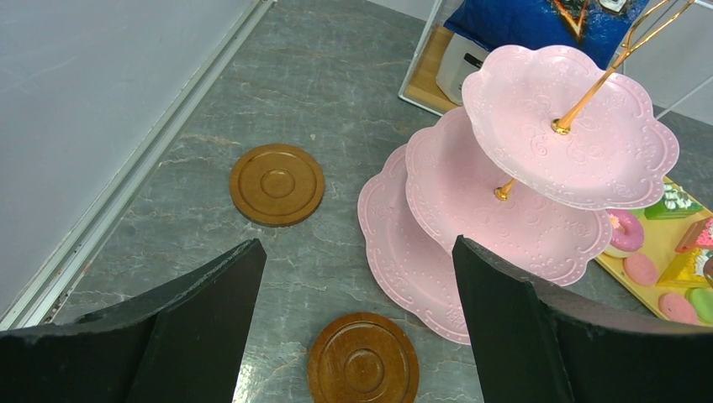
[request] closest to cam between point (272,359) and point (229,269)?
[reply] Point (229,269)
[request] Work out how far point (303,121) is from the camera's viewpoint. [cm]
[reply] ~49.0cm
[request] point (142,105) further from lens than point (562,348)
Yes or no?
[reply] Yes
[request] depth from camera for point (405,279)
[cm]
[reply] ~40.3cm
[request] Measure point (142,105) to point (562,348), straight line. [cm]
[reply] ~52.2cm
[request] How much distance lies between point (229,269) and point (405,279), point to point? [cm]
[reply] ~31.4cm
